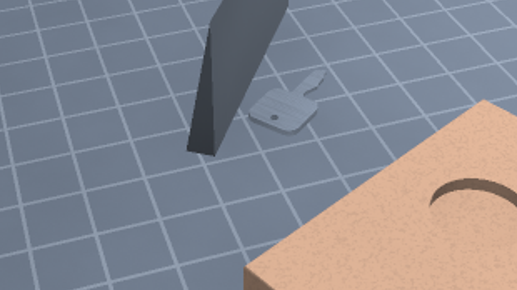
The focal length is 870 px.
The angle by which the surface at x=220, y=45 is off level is 90 degrees.
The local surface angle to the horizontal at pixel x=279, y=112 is 2 degrees.
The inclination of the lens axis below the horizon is 40 degrees.
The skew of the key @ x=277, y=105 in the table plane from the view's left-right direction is 57 degrees.
